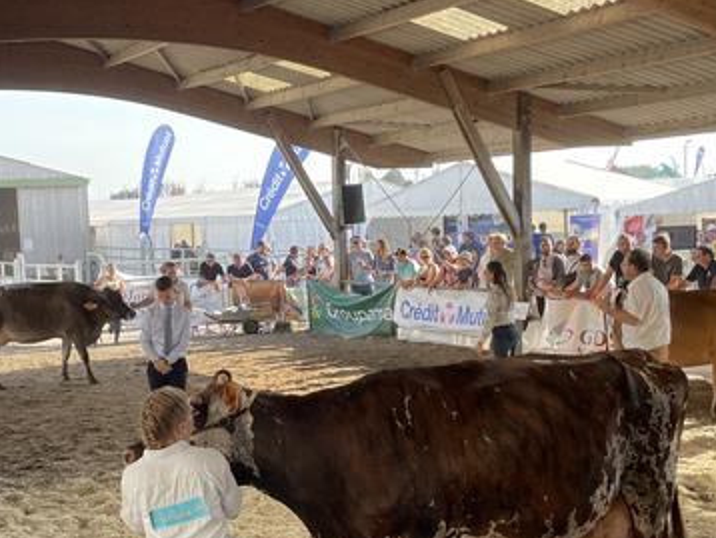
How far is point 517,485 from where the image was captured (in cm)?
504

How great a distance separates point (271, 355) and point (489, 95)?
563 centimetres

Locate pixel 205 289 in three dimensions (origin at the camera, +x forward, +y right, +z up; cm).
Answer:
(2499, -341, -45)

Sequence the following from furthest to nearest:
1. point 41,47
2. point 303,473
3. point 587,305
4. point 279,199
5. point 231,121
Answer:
1. point 279,199
2. point 231,121
3. point 41,47
4. point 587,305
5. point 303,473

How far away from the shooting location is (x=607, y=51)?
649 inches

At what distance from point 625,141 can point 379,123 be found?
507cm

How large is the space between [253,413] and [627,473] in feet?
6.17

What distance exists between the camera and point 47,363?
19.0m

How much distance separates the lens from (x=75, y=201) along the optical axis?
38.3m

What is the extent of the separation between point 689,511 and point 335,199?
16.2 m

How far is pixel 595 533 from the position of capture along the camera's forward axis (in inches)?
217

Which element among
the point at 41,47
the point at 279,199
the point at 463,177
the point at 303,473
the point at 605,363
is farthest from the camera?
the point at 463,177

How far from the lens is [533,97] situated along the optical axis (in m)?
19.5

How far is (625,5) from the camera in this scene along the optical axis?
13.7 meters

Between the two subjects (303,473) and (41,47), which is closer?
(303,473)

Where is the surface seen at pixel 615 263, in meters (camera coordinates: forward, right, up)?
(11.03, 2.43, 0.05)

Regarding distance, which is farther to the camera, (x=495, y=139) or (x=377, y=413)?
(x=495, y=139)

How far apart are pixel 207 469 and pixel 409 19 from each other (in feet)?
38.4

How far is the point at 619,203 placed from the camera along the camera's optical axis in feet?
105

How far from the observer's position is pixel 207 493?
401cm

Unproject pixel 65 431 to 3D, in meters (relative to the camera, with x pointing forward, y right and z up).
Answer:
(11.95, -3.17, -1.75)

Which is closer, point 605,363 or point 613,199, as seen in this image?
point 605,363

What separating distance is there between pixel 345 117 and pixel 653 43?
8.09m
